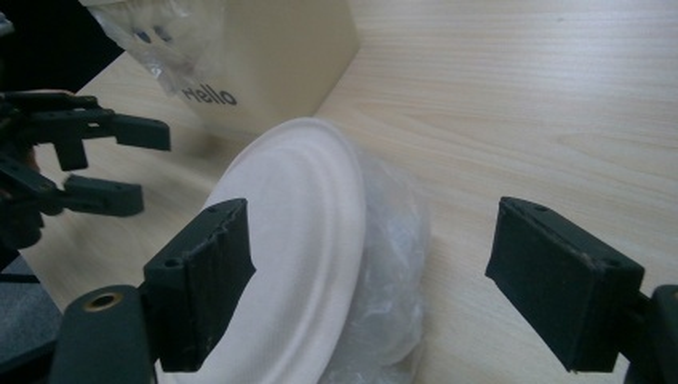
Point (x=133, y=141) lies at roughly 10.6 inches from the camera.
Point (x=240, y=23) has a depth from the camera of 8.8 inches.
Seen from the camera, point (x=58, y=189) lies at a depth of 8.0 inches.
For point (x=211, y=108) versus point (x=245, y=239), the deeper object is point (x=211, y=108).
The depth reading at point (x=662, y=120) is 7.5 inches.
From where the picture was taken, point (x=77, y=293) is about 10.9 inches away.
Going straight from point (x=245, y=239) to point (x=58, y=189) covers 7.0 inches.
